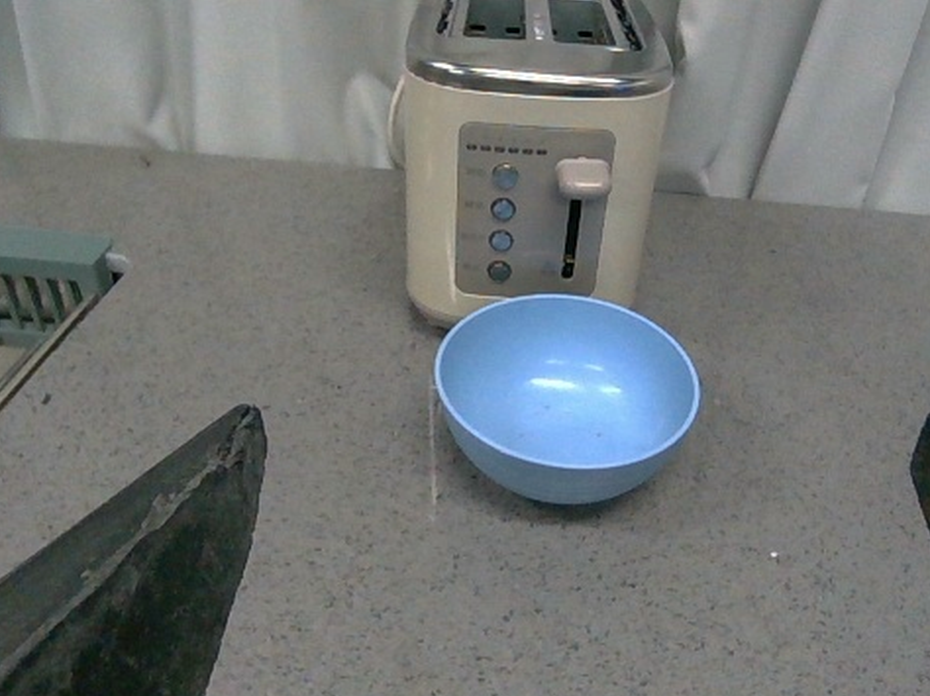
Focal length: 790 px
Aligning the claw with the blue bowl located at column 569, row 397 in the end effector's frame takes 1.0 inches right and 8.5 inches down.
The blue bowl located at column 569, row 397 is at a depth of 18.1 inches.
